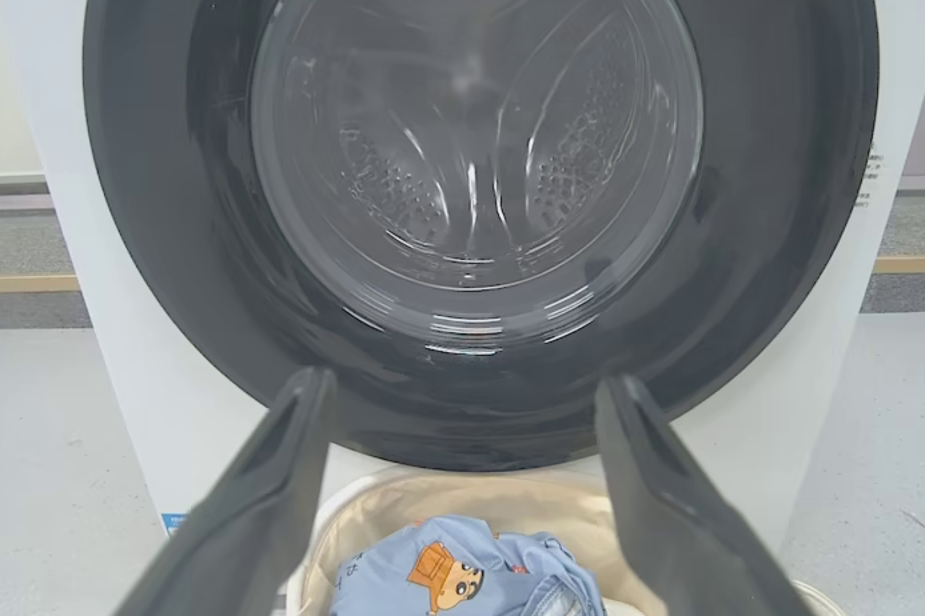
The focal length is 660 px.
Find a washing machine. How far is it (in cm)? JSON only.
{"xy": [474, 104], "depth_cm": 45.5}
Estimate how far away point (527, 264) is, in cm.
51.1
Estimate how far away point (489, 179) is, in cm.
48.3
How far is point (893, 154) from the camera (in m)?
0.449
